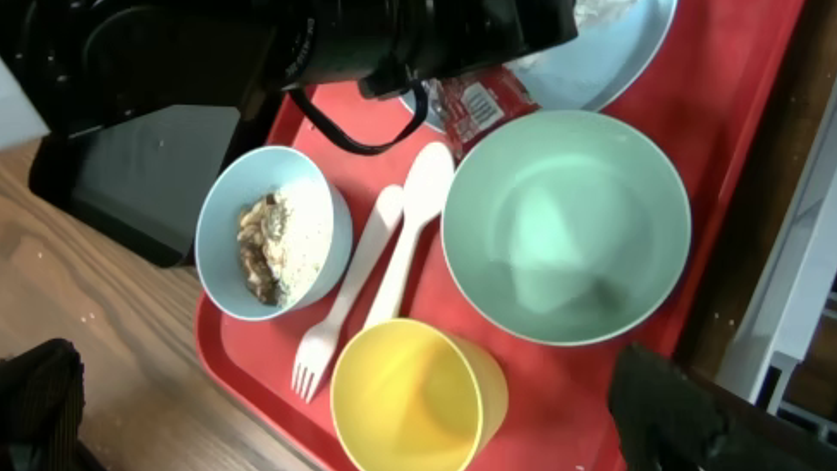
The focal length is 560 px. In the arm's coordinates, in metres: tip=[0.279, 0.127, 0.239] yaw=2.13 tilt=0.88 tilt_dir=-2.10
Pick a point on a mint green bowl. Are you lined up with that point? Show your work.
Mint green bowl: at (566, 215)
Spot straight below the gripper: (573, 359)
Error right in the image ≈ 0.005 m
Error up in the image ≈ 0.078 m
Image right, in the arm's axes = (cos(yaw), sin(yaw)) = (cos(2.13), sin(2.13)) = (-0.531, 0.848)
Image up, in the arm's axes = (-sin(yaw), cos(yaw)) = (-0.848, -0.531)
Move = error right × image right + error up × image up = 0.005 × (-0.531, 0.848) + 0.078 × (-0.848, -0.531) = (-0.069, -0.037) m
Goal = tip + move = (0.279, 0.127) + (-0.069, -0.037) = (0.210, 0.090) m
Length of the move = √((-0.069)² + (-0.037)²) = 0.078 m
Lined up (within 0.02 m)? 0.078 ≥ 0.02, so no
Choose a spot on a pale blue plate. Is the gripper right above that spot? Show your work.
Pale blue plate: at (593, 66)
Spot straight below the gripper: (573, 359)
Error right in the image ≈ 0.033 m
Error up in the image ≈ 0.167 m
Image right, in the arm's axes = (cos(yaw), sin(yaw)) = (cos(2.13), sin(2.13)) = (-0.531, 0.848)
Image up, in the arm's axes = (-sin(yaw), cos(yaw)) = (-0.848, -0.531)
Move = error right × image right + error up × image up = 0.033 × (-0.531, 0.848) + 0.167 × (-0.848, -0.531) = (-0.159, -0.061) m
Goal = tip + move = (0.279, 0.127) + (-0.159, -0.061) = (0.120, 0.066) m
Length of the move = √((-0.159)² + (-0.061)²) = 0.170 m
Lined up (within 0.02 m)? 0.170 ≥ 0.02, so no
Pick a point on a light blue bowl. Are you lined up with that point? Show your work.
Light blue bowl: at (272, 167)
Spot straight below the gripper: (573, 359)
Error right in the image ≈ -0.189 m
Error up in the image ≈ 0.132 m
Image right, in the arm's axes = (cos(yaw), sin(yaw)) = (cos(2.13), sin(2.13)) = (-0.531, 0.848)
Image up, in the arm's axes = (-sin(yaw), cos(yaw)) = (-0.848, -0.531)
Move = error right × image right + error up × image up = -0.189 × (-0.531, 0.848) + 0.132 × (-0.848, -0.531) = (-0.012, -0.230) m
Goal = tip + move = (0.279, 0.127) + (-0.012, -0.230) = (0.267, -0.103) m
Length of the move = √((-0.012)² + (-0.230)²) = 0.230 m
Lined up (within 0.02 m)? 0.230 ≥ 0.02, so no
